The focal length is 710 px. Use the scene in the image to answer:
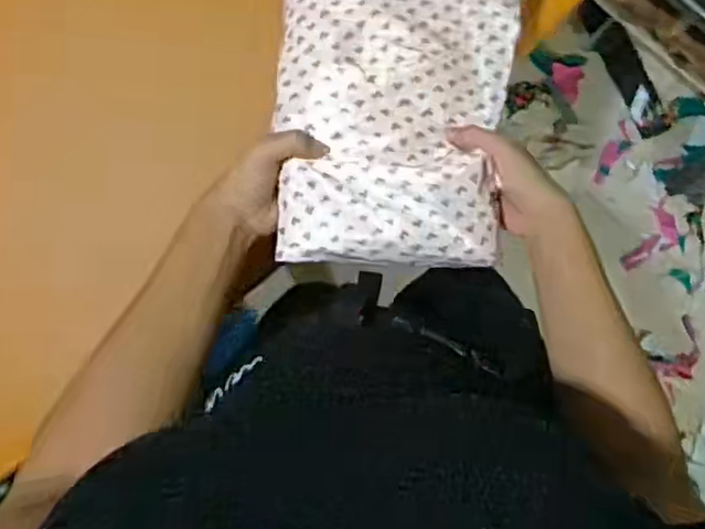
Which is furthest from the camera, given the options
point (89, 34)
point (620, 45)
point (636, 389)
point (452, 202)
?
point (620, 45)

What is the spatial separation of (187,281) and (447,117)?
0.222 m

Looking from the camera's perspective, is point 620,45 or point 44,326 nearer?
point 44,326

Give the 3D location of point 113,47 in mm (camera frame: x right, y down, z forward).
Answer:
(-230, -215, 715)

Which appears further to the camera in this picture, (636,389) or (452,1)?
(452,1)

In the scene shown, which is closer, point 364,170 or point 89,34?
point 364,170

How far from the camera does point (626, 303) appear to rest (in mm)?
1384

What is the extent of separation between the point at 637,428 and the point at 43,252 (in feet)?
1.803

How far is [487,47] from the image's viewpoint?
541 mm

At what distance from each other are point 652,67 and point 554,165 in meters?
0.295

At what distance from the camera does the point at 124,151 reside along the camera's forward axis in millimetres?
745

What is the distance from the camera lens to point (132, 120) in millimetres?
745

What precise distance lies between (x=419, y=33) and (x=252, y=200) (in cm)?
17.9

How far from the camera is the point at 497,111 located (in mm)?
536

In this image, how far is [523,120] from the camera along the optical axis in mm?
1352

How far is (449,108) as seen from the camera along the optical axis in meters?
0.534

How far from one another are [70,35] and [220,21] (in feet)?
0.489

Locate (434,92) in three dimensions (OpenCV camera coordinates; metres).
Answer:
(0.063, -0.133, 0.528)

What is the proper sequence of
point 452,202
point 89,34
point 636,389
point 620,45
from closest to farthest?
1. point 636,389
2. point 452,202
3. point 89,34
4. point 620,45

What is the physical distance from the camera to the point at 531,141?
1370 millimetres

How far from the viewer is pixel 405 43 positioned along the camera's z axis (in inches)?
20.83

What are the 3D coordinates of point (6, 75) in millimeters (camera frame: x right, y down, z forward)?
(-301, -170, 661)

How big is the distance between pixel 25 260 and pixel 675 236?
3.815 feet
